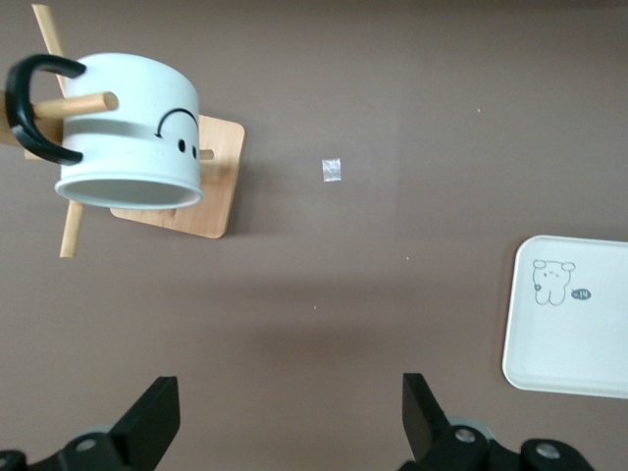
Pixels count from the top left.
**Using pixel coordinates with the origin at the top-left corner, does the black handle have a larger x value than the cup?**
no

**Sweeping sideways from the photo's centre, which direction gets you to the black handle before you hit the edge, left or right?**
left

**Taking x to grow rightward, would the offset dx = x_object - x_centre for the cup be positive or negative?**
negative

